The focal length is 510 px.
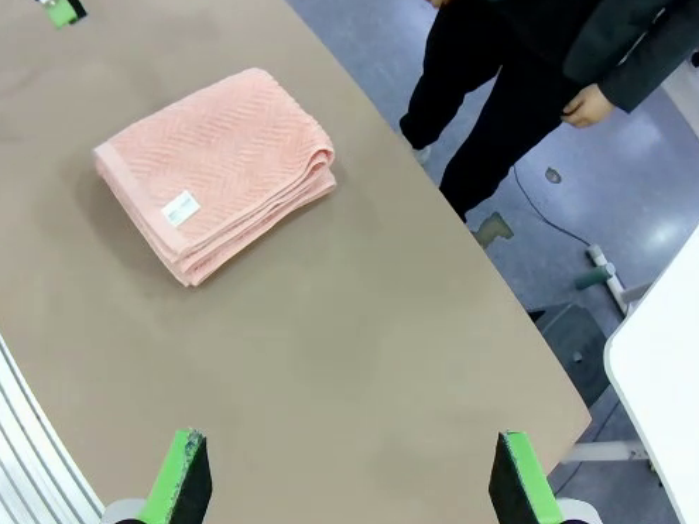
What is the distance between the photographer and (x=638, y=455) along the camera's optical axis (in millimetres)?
903

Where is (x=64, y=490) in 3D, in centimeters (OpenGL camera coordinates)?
(-39.4, -30.9, -57.7)

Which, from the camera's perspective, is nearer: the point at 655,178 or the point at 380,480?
the point at 380,480

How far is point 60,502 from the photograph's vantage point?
22.40 inches

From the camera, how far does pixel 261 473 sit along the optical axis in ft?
1.756

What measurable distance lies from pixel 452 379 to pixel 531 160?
164.3cm

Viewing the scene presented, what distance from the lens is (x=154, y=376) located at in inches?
21.03

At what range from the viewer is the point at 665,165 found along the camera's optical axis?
241.4cm

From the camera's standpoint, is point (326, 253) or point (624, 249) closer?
point (326, 253)

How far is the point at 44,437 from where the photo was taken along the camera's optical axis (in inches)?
23.33

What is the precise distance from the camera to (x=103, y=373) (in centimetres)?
51.7

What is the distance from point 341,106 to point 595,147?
194.1 cm

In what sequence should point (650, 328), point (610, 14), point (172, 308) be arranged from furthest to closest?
1. point (650, 328)
2. point (610, 14)
3. point (172, 308)

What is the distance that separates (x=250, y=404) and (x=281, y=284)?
149mm

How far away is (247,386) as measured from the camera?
1.848ft

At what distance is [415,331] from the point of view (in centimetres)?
65.0

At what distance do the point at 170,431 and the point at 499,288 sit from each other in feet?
1.572

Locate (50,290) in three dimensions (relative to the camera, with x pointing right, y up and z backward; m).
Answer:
(-0.349, -0.028, -0.526)

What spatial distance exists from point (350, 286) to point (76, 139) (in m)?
0.410

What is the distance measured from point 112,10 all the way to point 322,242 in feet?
1.635

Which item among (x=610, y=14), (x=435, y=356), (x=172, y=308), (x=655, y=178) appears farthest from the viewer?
(x=655, y=178)

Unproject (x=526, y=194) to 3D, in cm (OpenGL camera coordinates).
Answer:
(70.8, 27.9, -196.6)
